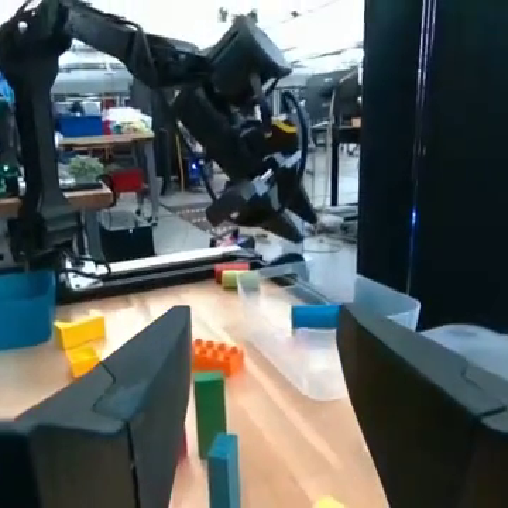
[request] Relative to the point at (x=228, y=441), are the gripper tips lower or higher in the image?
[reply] higher
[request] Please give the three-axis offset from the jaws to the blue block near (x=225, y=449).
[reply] 7 millimetres to the left / 162 millimetres down / 133 millimetres forward
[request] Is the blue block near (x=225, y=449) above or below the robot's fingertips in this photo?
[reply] below
